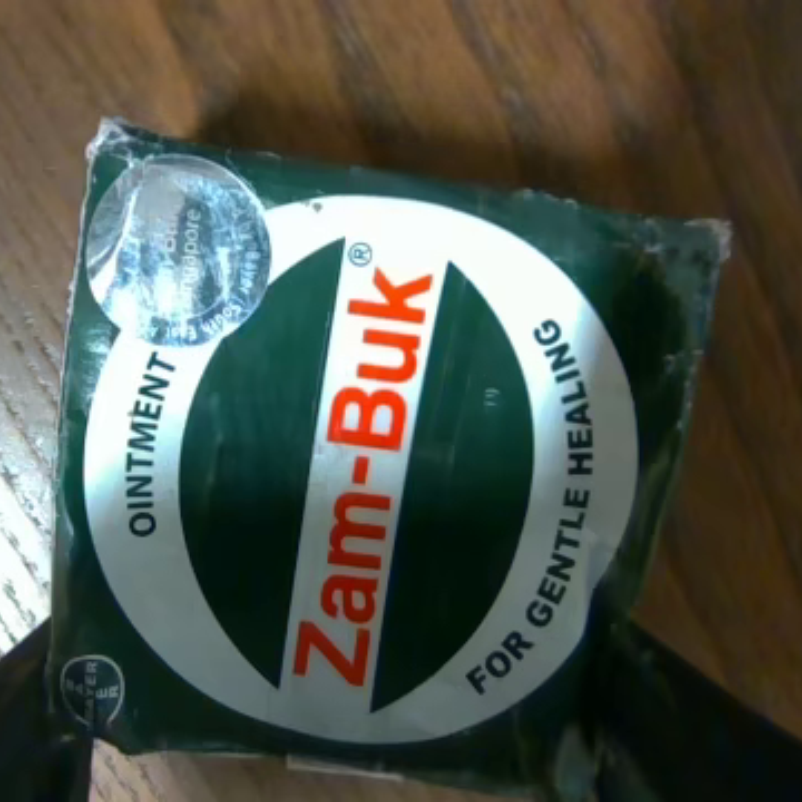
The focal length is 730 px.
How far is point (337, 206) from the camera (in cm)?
6.8
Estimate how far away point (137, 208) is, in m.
0.068
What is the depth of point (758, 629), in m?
0.100
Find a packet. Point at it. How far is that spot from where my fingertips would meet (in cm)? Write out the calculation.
Where the fingertips would meet: pixel (301, 663), depth ≈ 9.5 cm
Packet: pixel (386, 353), depth ≈ 7.0 cm
Forward = object depth − fingertip depth = 7.0 − 9.5 = -2.5 cm
Right of the fingertips ≈ 0.8 cm
Down from the fingertips ≈ -3.9 cm
Distance = √(forward² + right² + down²) = √((-2.5)² + 0.8² + (-3.9)²) = 4.7 cm
